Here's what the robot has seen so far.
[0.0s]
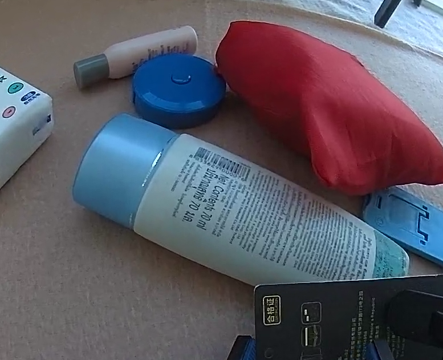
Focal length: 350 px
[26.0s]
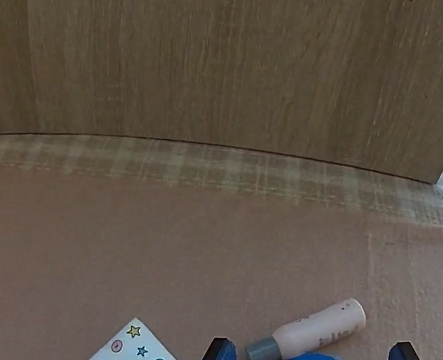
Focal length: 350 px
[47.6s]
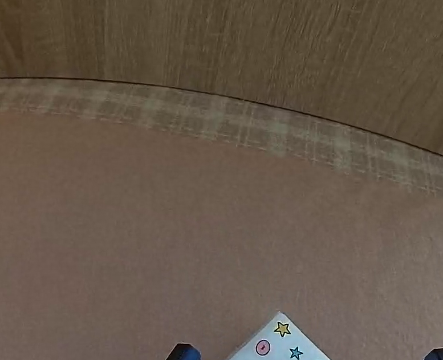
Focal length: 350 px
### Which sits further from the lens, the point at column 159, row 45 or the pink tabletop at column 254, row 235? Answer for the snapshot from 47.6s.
The point at column 159, row 45.

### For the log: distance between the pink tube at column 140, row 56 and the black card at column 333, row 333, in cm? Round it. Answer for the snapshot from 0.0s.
16 centimeters.

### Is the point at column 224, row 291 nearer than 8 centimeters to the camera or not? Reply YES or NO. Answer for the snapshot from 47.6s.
NO.

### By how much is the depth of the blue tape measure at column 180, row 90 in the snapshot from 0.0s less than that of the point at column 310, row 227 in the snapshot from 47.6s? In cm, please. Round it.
3 centimeters.

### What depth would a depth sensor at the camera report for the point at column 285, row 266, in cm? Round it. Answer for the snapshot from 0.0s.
12 centimeters.

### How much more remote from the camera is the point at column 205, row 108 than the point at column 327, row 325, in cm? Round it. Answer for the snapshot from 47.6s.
10 centimeters.

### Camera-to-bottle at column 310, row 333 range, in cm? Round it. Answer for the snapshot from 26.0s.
17 centimeters.

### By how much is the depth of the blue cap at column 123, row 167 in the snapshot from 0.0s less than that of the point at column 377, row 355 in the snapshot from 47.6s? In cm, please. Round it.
3 centimeters.

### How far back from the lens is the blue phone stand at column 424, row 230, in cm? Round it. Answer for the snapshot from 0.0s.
16 centimeters.

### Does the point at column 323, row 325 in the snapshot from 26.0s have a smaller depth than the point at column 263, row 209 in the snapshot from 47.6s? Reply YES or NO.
YES.

